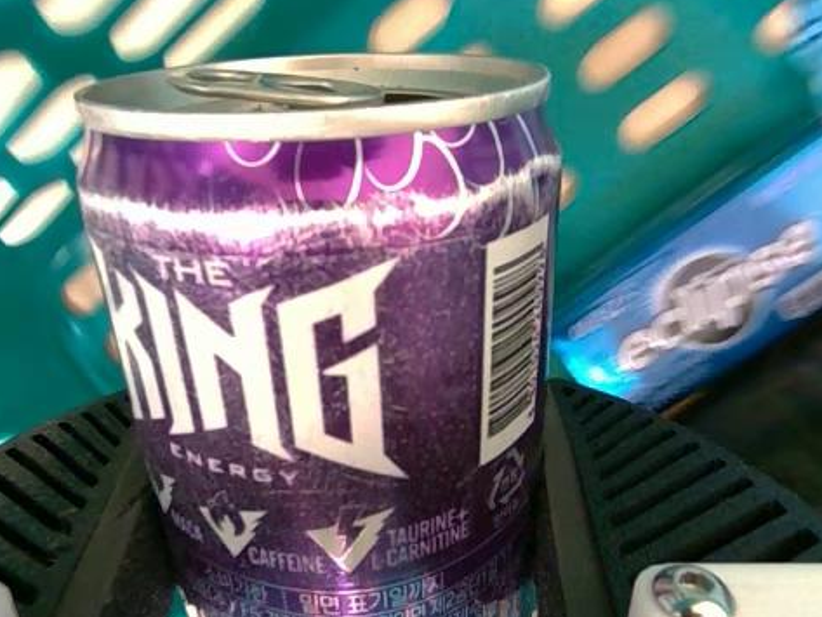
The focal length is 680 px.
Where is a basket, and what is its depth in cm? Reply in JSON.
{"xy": [642, 35], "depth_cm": 16.0}
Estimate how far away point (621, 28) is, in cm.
16.0
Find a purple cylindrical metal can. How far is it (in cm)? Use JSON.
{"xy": [322, 232], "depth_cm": 6.5}
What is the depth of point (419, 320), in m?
0.071
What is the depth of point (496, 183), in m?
0.070
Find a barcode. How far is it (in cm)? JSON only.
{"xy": [515, 258], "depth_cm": 7.6}
